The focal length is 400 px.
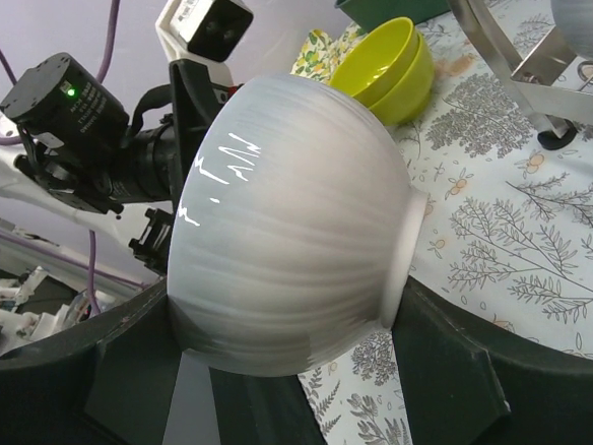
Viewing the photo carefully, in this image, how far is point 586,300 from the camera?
0.731 ft

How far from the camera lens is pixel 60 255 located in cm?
80.2

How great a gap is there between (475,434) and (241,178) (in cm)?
8.2

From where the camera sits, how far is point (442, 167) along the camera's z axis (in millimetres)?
370

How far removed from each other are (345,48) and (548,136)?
46.1 cm

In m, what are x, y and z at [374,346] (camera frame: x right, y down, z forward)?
(0.063, 0.102, 0.324)

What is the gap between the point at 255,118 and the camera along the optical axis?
121 mm

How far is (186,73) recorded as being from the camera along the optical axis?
0.213 meters

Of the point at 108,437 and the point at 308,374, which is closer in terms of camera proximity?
the point at 108,437

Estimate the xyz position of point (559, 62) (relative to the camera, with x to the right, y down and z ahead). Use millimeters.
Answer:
(164, -100, 248)

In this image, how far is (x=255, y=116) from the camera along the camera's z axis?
121mm

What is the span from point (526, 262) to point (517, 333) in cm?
4.9

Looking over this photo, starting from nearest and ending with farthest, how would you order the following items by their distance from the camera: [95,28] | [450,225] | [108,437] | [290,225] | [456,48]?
[108,437] < [290,225] < [450,225] < [456,48] < [95,28]

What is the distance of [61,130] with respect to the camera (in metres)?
0.249

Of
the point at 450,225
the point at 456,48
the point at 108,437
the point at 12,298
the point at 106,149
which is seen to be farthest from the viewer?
the point at 12,298

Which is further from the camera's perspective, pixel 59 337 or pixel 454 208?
pixel 454 208

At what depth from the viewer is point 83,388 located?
6.9 centimetres

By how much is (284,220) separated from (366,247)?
27mm

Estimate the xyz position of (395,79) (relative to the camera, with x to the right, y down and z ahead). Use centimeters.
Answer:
(9.6, -13.9, 39.0)

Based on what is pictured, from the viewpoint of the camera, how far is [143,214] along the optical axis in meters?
0.529

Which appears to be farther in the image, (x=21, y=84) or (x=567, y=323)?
(x=21, y=84)

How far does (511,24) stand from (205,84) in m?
0.338

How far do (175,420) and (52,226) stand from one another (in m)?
0.525
